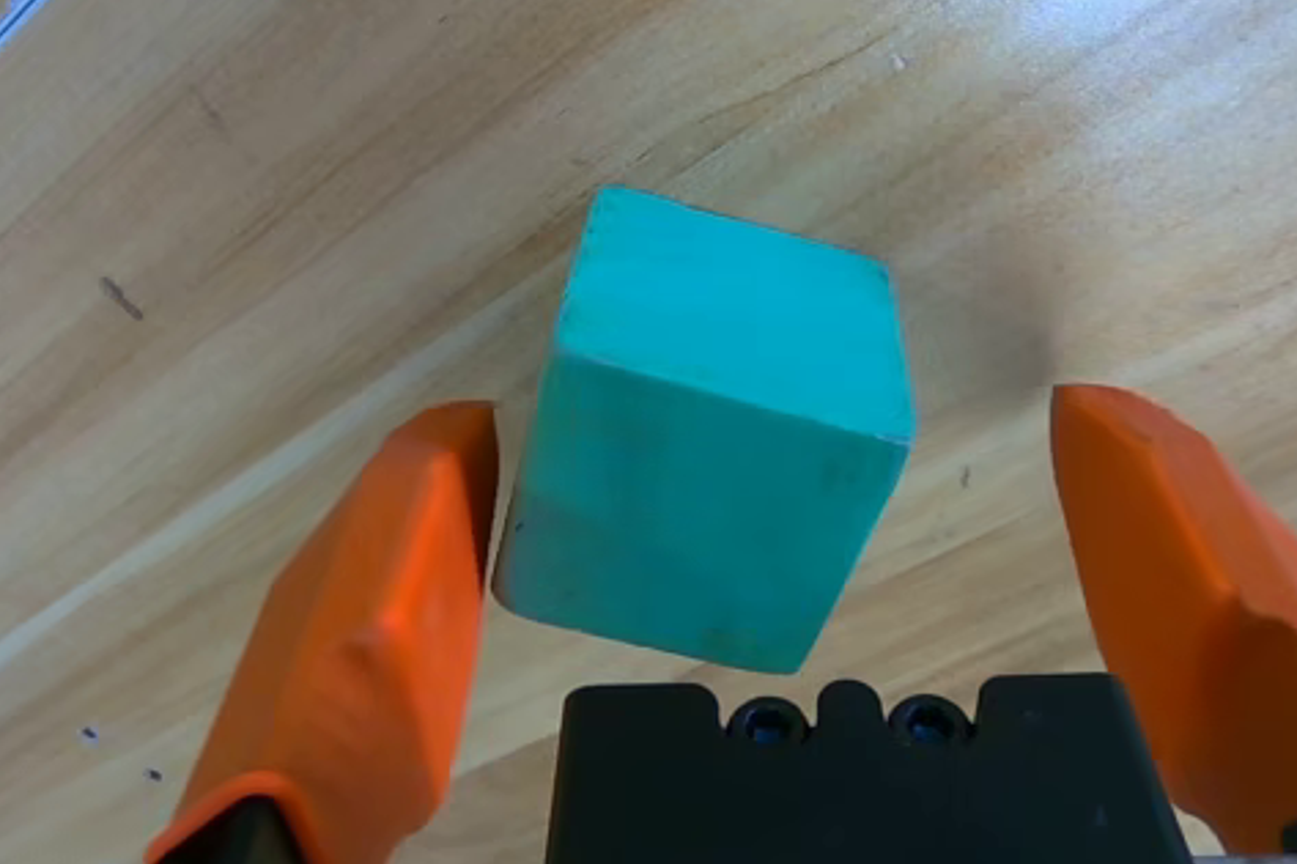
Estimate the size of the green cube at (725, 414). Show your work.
Actual size ≈ 5.5 cm
Edges: (665, 647), (773, 231)
Size in the image = √((773 - 665)² + (647 - 231)²) = 430 px
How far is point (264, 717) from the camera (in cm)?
8.6
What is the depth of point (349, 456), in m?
0.171
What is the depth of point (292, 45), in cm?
13.4
